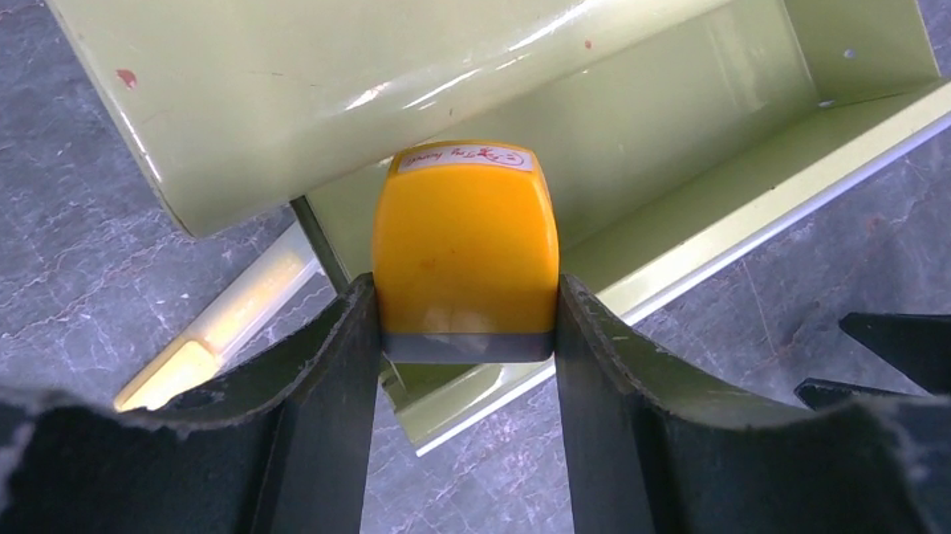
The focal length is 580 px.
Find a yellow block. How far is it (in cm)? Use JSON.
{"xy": [466, 249], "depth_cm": 12.7}
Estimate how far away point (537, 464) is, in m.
0.312
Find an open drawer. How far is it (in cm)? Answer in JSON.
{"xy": [650, 163], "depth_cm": 24.7}
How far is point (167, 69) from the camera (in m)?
0.096
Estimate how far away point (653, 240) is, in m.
0.193
